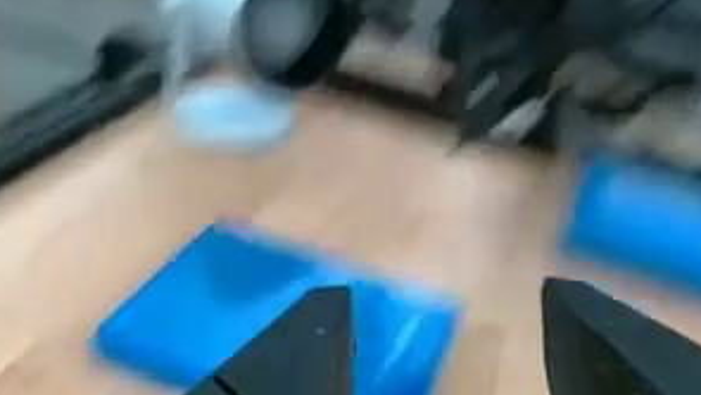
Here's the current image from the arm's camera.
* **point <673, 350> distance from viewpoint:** 8 centimeters
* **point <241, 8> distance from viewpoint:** 59 centimeters
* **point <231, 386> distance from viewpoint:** 7 centimeters
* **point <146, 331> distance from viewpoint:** 42 centimeters
